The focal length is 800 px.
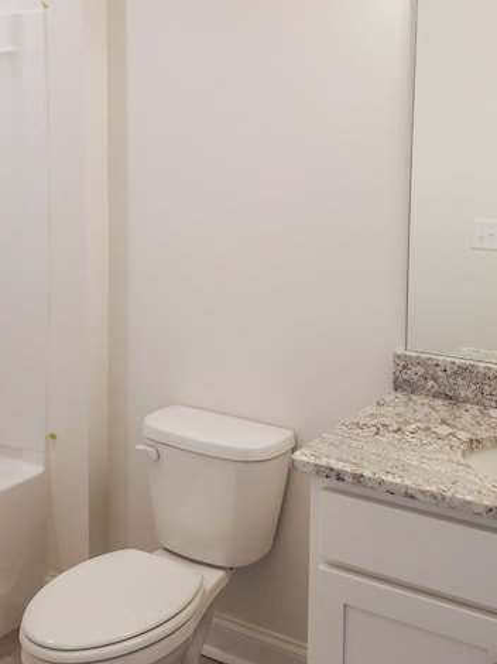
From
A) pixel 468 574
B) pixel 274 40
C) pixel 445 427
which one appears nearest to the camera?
pixel 468 574

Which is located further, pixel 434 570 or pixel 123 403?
pixel 123 403

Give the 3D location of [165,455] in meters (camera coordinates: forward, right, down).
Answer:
(2.24, -0.22, 0.33)

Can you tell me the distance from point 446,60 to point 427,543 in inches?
43.2

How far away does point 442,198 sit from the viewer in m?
1.92

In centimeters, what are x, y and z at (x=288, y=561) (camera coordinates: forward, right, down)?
(235, 11, 63)

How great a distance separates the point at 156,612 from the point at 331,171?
113 cm

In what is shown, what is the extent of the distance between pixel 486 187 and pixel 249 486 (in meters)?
0.98

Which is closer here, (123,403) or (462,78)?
(462,78)

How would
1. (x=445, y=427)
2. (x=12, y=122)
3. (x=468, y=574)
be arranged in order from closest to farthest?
1. (x=468, y=574)
2. (x=445, y=427)
3. (x=12, y=122)

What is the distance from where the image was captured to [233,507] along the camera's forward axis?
218 cm

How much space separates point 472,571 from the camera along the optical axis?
4.81ft

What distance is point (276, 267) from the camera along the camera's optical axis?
2207 millimetres

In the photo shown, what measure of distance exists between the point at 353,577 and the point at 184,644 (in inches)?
21.9

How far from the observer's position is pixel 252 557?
225cm

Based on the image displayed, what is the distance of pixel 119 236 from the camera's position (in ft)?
8.13

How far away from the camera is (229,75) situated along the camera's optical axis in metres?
2.18

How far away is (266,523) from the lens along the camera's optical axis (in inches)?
88.3

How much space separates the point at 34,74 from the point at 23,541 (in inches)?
56.9

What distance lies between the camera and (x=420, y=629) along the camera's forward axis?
1.54m

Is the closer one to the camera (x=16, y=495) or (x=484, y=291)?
(x=484, y=291)

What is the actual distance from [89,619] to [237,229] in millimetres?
1039

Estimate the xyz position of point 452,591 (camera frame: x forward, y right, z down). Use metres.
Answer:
(1.49, 0.36, 0.45)
